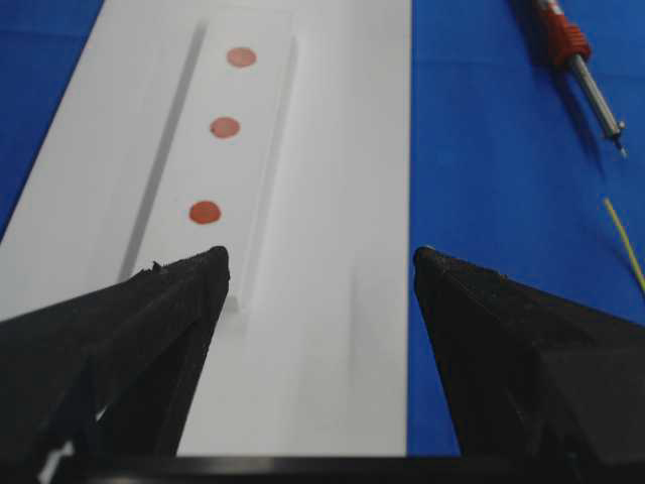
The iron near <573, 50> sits 43.5 cm from the camera.
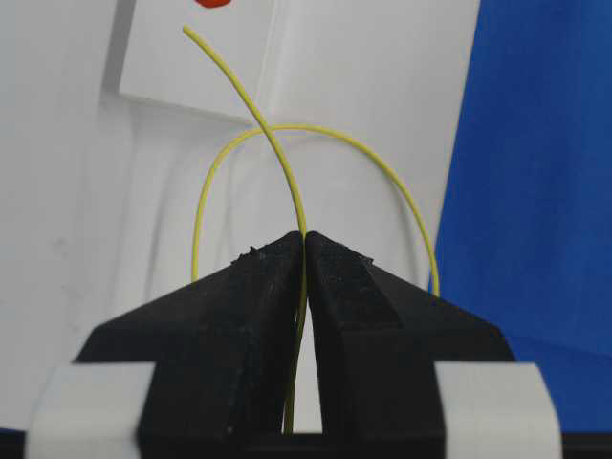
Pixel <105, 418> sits 6.3 cm from the camera.
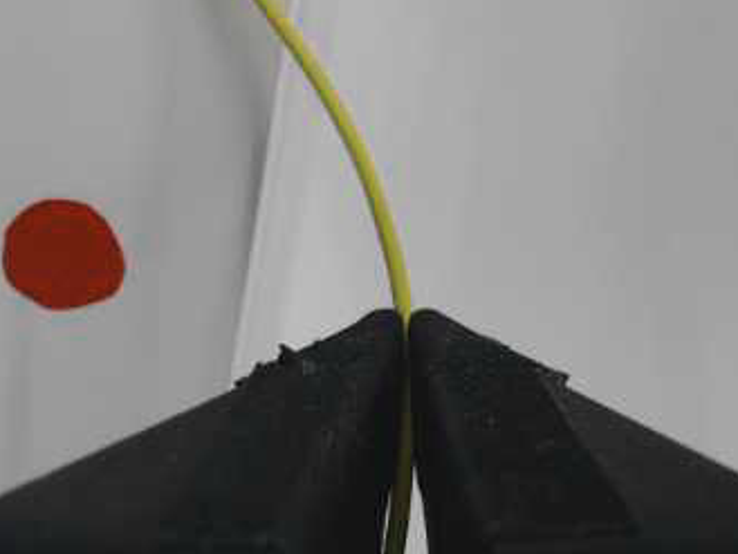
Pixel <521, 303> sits 22.4 cm from the camera.
